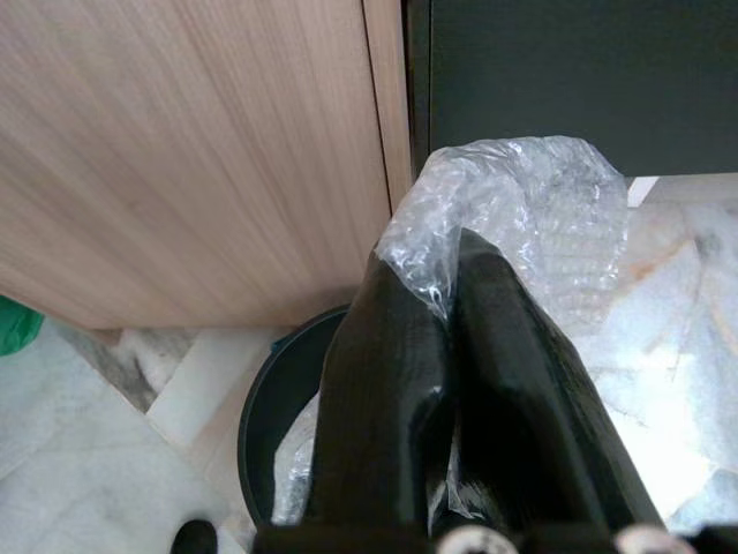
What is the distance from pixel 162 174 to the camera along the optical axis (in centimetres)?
38.8

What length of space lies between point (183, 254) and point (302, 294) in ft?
0.537

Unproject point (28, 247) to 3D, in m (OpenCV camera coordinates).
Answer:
(-0.368, -0.028, 0.506)

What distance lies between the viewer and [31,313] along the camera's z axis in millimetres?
888

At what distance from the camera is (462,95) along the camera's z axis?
19.64 inches

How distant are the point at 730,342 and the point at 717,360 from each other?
0.132ft

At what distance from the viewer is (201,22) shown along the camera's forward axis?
0.865 ft

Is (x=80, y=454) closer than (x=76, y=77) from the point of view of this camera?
No

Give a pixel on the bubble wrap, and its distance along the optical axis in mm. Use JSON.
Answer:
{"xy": [541, 201], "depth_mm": 131}

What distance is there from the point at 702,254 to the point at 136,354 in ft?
3.356

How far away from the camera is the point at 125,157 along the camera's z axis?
368mm

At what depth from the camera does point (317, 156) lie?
14.30 inches

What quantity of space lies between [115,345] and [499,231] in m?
0.911

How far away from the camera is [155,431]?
0.782 m

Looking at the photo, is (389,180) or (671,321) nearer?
(389,180)

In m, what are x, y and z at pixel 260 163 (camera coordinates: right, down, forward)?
(-0.085, -0.088, 0.372)

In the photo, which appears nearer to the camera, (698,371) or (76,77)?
(76,77)

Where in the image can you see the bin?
[269, 420]

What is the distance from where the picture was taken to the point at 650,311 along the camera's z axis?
2.548 ft
